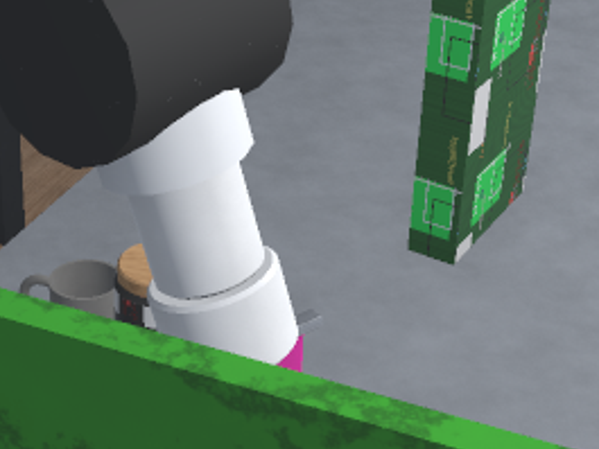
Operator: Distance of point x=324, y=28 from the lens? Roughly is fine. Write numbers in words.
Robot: two hundred three centimetres
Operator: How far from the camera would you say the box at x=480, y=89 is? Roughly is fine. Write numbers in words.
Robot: one hundred thirty-nine centimetres
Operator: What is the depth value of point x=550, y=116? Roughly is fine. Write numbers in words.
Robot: one hundred eighty-one centimetres
